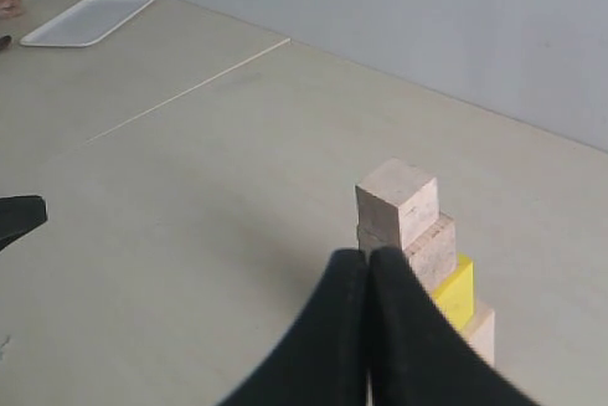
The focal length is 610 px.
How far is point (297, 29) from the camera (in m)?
1.051
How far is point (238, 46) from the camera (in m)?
1.087
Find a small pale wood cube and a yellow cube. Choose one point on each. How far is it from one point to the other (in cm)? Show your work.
Small pale wood cube: at (396, 196), depth ≈ 40.0 cm
Yellow cube: at (454, 296), depth ≈ 44.5 cm
Gap across the image ≈ 8.9 cm
Depth gap = 44.5 − 40.0 = 4.5 cm
Total distance = √(gap across the image² + depth gap²) = √(8.9² + 4.5²) = 10.0 cm
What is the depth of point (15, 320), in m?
0.639
